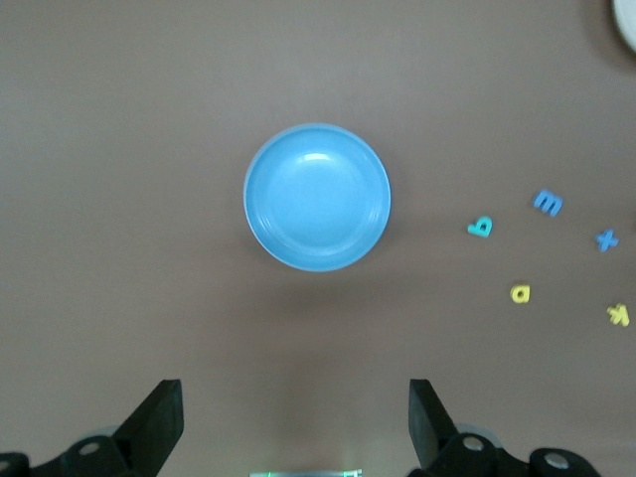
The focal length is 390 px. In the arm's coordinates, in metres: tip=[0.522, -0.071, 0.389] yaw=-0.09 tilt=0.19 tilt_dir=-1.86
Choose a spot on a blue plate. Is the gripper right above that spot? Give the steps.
Blue plate: pixel (318, 197)
Going straight down, the gripper lands at: (323, 210)
Offset right in the picture ~ -0.007 m
Offset up in the picture ~ 0.019 m
Picture right, in the arm's axes = (cos(yaw), sin(yaw)) = (cos(-0.09), sin(-0.09)) = (0.996, -0.090)
Picture up, in the arm's axes = (-sin(yaw), cos(yaw)) = (0.090, 0.996)
Move = offset right * picture right + offset up * picture up = -0.007 * (0.996, -0.090) + 0.019 * (0.090, 0.996) = (-0.005, 0.020) m
Goal = tip + move = (0.522, -0.071) + (-0.005, 0.020) = (0.517, -0.051) m
Distance to move = sqrt((-0.005)**2 + 0.020**2) = 0.021 m
Lined up (within 0.02 m)? 0.021 >= 0.02, so no
